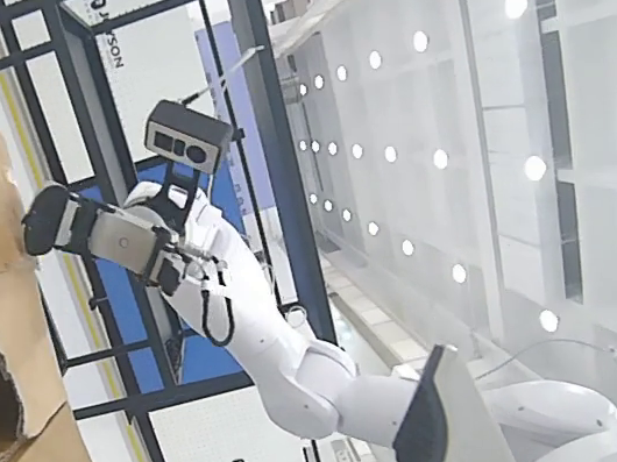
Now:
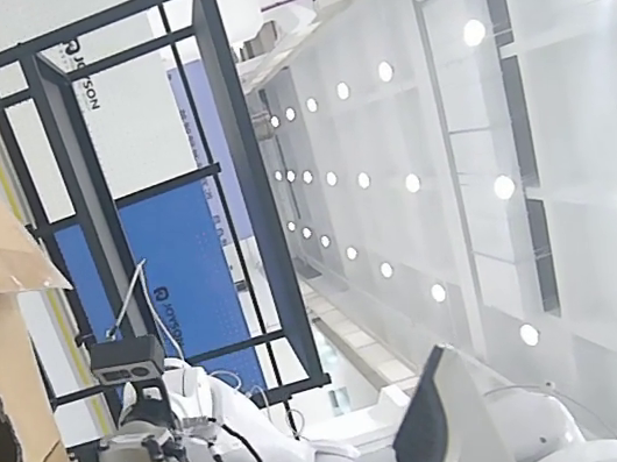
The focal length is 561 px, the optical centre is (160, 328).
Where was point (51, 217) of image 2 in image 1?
[70, 177]
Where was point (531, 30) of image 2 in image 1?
[575, 5]
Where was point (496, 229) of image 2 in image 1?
[523, 211]
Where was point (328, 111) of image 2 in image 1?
[359, 80]
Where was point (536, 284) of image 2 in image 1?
[560, 269]
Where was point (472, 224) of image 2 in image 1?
[498, 204]
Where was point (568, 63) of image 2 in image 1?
[611, 41]
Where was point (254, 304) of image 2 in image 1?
[270, 276]
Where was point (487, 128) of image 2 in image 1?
[521, 106]
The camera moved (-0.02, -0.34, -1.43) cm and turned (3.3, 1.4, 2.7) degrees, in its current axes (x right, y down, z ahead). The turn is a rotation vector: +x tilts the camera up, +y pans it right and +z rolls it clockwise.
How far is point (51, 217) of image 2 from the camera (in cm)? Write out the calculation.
In image 1: (70, 177)
Lens distortion: small
Without the rotation = (70, 177) rotated by (-3.3, -1.4, -2.7) degrees = (51, 215)
Disparity in y = 215 - 217 = -2 px, too small to triangulate
Depth ≈ 328.0 cm
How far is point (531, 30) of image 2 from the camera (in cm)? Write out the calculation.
In image 1: (575, 5)
Lens distortion: too large to triangulate
Depth ≈ 413.2 cm
